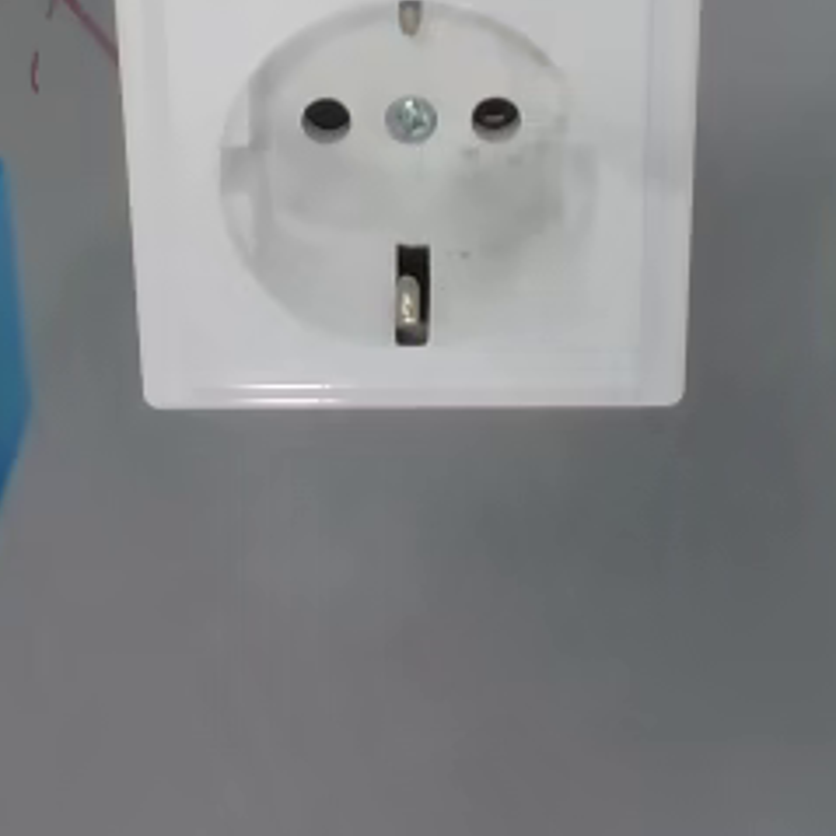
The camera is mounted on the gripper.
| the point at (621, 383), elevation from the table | 0.049 meters |
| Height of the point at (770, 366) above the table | 0.000 meters |
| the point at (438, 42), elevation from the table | 0.037 meters |
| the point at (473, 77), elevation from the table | 0.035 meters |
